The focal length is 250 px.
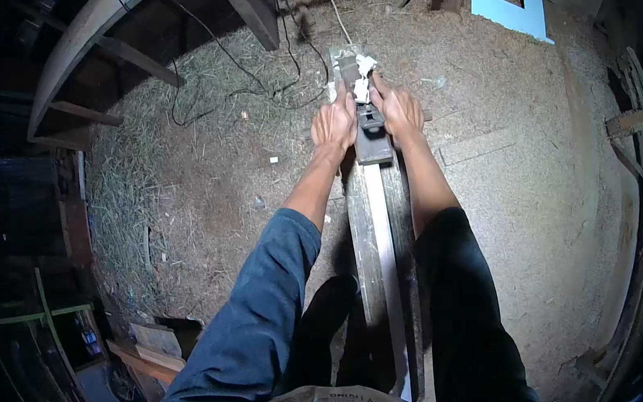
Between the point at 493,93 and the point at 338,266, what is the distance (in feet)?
3.747

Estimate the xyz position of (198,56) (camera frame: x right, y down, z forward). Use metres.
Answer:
(-0.762, -0.849, 1.188)

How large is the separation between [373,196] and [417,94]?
772mm

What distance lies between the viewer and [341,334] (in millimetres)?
1191

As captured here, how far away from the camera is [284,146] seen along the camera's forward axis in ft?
3.774

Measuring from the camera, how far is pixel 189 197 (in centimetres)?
124.5

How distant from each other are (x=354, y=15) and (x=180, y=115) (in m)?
1.133

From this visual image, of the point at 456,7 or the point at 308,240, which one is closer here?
the point at 308,240

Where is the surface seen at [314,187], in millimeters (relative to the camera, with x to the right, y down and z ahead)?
(-11, -20, 386)

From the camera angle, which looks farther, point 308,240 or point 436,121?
point 436,121

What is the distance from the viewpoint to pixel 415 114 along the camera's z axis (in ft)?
1.406

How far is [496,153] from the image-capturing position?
3.091 feet

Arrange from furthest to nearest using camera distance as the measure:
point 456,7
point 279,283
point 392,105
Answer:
point 456,7 → point 392,105 → point 279,283

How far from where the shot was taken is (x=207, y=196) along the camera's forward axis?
4.058ft

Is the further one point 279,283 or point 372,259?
point 372,259

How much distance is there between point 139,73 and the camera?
1252 millimetres

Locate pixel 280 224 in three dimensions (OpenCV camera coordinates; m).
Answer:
(-0.055, 0.031, 0.331)

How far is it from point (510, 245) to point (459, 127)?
0.628m

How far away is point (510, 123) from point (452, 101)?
33.7 cm

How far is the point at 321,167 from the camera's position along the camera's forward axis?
420mm

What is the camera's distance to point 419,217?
331 millimetres

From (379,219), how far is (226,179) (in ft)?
3.110

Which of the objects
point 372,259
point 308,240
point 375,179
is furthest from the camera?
point 372,259
